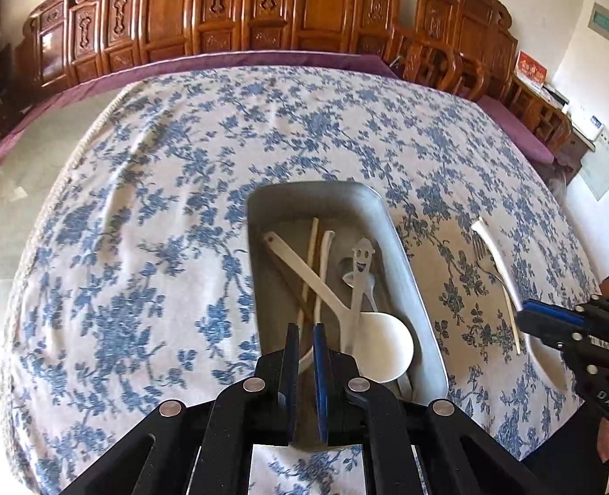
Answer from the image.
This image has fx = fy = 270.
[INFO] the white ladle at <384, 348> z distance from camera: 19 centimeters
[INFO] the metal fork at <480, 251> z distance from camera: 29 centimeters
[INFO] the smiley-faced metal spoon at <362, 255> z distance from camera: 24 centimeters
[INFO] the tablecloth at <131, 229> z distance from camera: 26 centimeters
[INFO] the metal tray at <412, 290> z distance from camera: 20 centimeters
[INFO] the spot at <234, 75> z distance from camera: 50 centimeters
